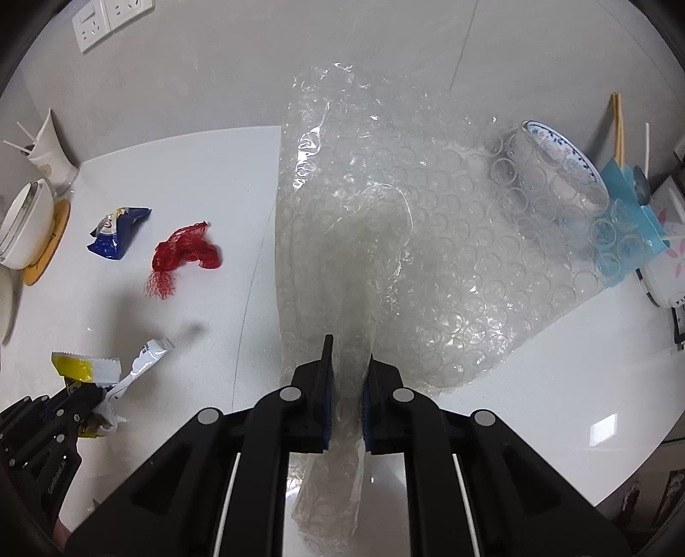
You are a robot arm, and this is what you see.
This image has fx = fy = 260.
Estimate the real-world distance between point x=518, y=359 and point x=199, y=100. Report lengths in millimeters. Roughly is fine.
513 millimetres
I need to know: is point x=555, y=348 nearer the camera than point x=256, y=155 is? Return a boolean.
true
Between point x=275, y=185 and point x=254, y=127, which is further from where the shot was taken?
point x=254, y=127
What distance separates point x=518, y=359 from the camera? Report lengths in millimeters. Roughly is fine.
213 millimetres
In terms of depth, which comes first from the camera: point x=199, y=100 or point x=532, y=91?
point x=532, y=91
Between point x=254, y=127 and point x=555, y=348, how far is it? Report lengths in millimeters. Roughly is fine.
488 millimetres
How far do you reckon point x=275, y=185 is from point x=532, y=91? Report lengths in millimeters. Roughly is fine.
371 millimetres
